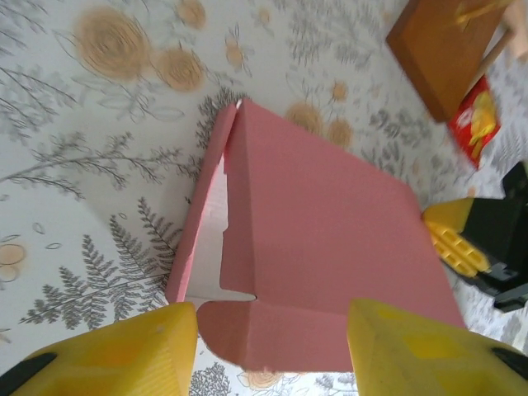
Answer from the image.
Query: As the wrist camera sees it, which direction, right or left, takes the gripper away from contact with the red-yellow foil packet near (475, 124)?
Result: left
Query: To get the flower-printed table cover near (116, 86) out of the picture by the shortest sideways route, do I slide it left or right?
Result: left
